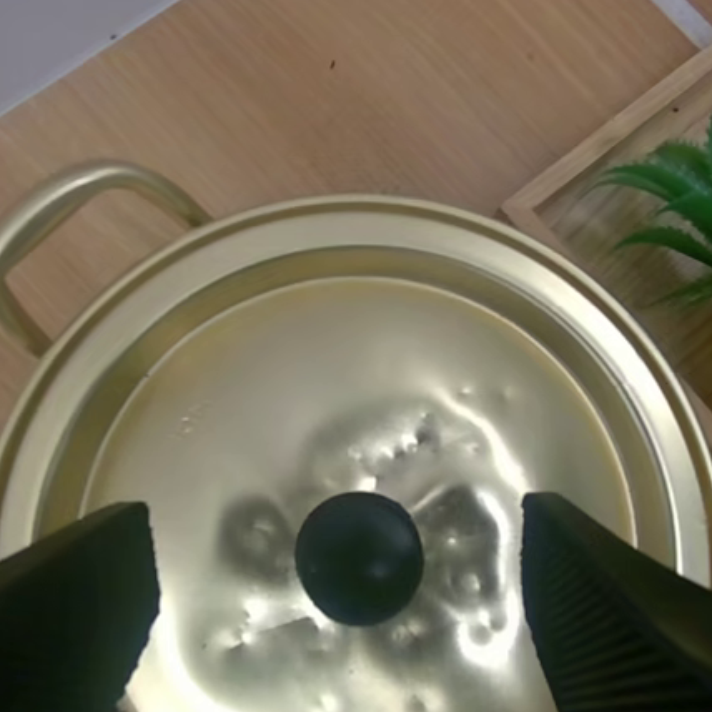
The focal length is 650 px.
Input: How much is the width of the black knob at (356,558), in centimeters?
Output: 2.4
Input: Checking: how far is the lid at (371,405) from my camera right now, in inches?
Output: 6.0
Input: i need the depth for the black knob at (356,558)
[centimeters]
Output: 11.9
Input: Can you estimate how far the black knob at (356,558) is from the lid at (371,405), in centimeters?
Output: 4.3
